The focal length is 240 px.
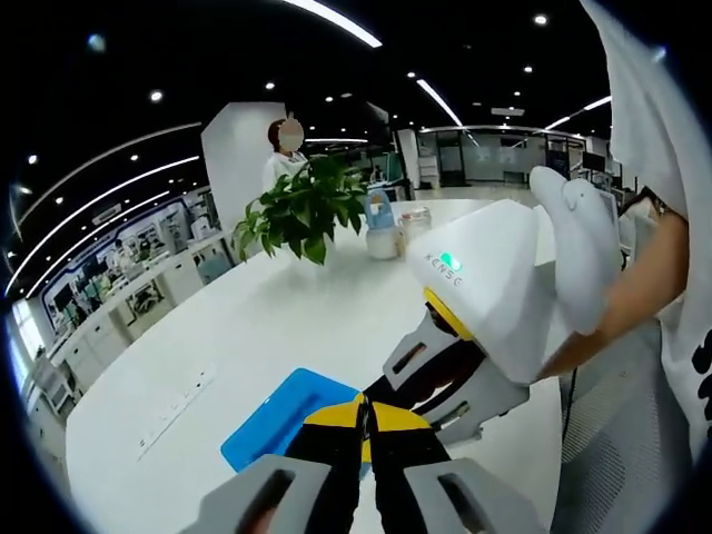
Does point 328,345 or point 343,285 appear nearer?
point 328,345

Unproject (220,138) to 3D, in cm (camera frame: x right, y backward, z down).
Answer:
(-156.6, -180.0, -158.7)

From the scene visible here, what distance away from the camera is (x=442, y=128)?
4.289m

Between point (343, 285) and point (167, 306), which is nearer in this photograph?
point (343, 285)

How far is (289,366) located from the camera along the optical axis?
37.9 cm

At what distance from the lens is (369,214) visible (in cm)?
63.1

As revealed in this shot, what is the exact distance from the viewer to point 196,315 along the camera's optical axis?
2.032ft

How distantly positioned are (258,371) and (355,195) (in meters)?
0.473

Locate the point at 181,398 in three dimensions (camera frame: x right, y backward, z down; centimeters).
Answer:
(-36.9, -32.0, 22.9)

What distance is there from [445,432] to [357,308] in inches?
15.49

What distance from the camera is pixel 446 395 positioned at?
4.72 inches

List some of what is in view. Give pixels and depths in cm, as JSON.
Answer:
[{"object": "potted plant", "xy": [299, 210], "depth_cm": 48.5}]

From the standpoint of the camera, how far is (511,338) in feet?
0.208

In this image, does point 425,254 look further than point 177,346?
No

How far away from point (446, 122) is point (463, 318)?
5857 mm

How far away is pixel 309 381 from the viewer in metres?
0.298

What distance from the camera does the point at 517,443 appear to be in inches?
7.18

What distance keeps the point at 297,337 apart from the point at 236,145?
2.562m
